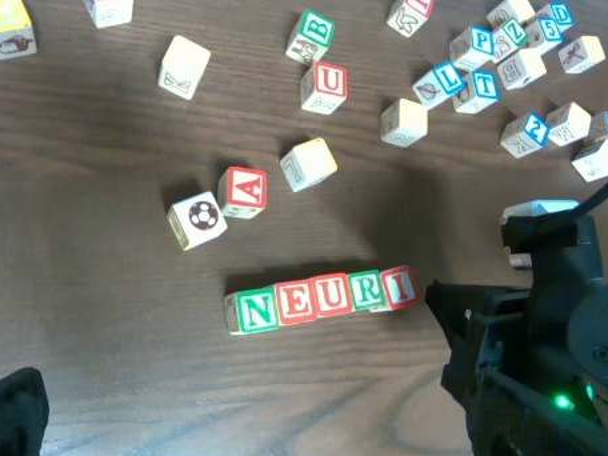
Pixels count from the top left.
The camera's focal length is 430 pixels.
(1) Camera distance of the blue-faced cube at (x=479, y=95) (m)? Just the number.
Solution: 0.425
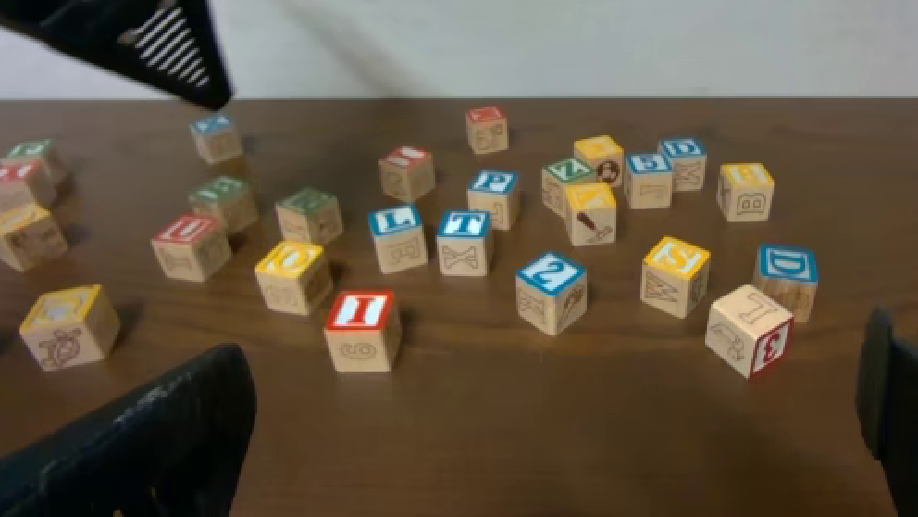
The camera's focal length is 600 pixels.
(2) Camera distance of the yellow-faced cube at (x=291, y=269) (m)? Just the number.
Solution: 0.343
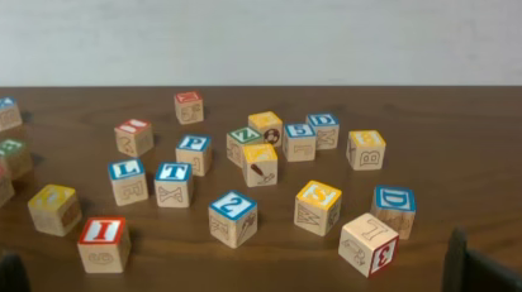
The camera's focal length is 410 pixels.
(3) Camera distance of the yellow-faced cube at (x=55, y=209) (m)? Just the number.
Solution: 0.337
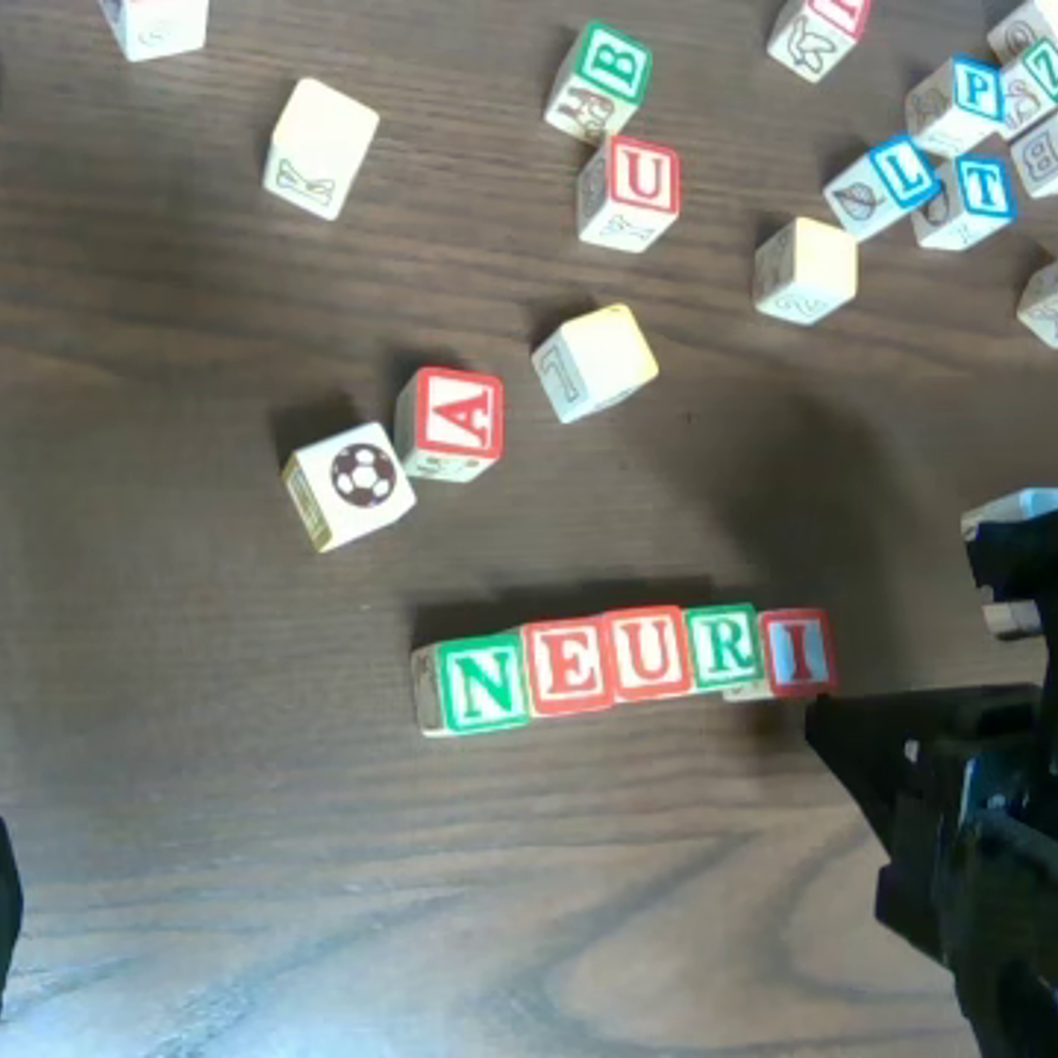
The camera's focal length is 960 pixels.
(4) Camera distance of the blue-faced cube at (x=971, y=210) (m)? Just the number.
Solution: 0.425
